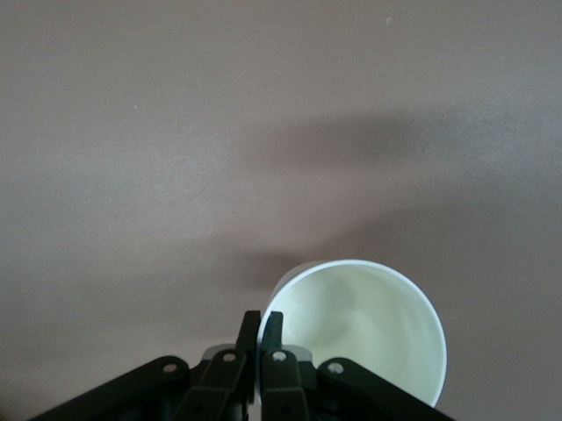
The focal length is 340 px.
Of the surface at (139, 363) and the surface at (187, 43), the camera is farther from the surface at (139, 363).
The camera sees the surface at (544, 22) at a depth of 219 mm.
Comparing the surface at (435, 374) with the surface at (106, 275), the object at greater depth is the surface at (106, 275).
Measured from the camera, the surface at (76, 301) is 251 mm away.
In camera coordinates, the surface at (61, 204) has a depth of 240 mm.
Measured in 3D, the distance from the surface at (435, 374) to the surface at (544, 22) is 231 mm.
